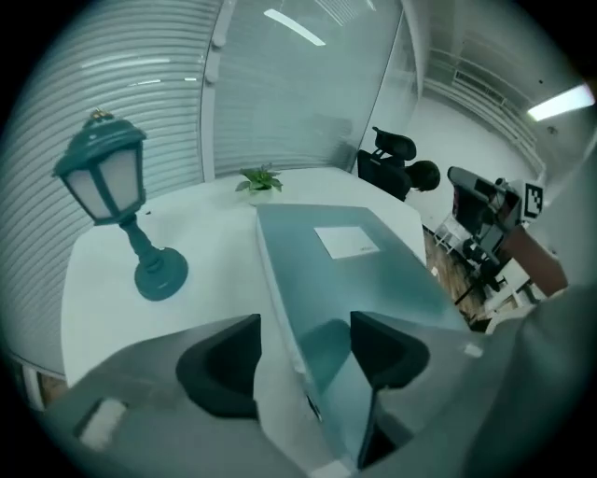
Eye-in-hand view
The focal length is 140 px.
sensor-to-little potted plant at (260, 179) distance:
26.1 cm
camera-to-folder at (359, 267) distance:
15.0 cm
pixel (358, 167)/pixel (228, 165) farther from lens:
Pixel (358, 167)
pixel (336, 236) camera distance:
18.4 cm
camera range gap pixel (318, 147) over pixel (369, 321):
59.1 cm
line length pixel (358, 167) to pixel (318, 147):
45.6 cm
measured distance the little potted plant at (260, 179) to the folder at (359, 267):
23.8 cm
